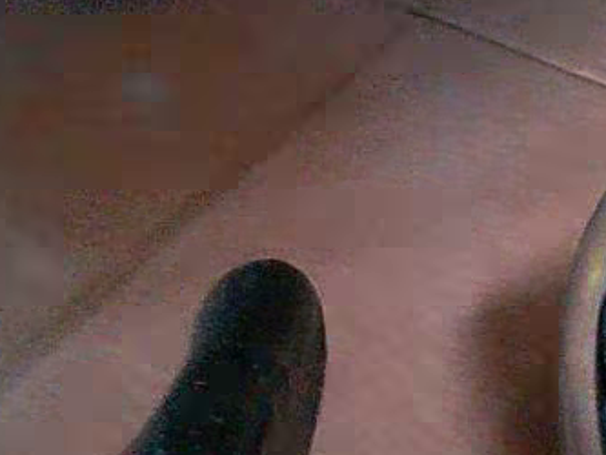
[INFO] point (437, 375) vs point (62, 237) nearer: point (437, 375)
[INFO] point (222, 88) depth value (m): 0.192
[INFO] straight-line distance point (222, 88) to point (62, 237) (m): 0.056
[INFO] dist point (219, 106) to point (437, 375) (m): 0.091
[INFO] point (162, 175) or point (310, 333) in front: point (310, 333)
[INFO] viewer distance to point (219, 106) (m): 0.187
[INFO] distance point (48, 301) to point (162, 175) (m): 0.038
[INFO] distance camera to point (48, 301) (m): 0.150
